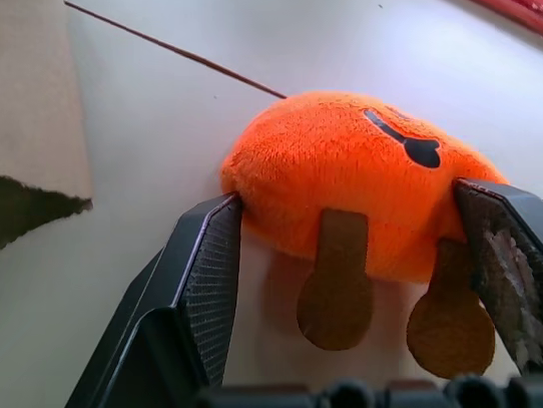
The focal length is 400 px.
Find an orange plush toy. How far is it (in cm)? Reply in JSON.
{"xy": [341, 177], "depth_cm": 9.6}
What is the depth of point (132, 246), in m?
0.103
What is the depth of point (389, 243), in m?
0.099
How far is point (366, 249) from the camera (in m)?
0.094
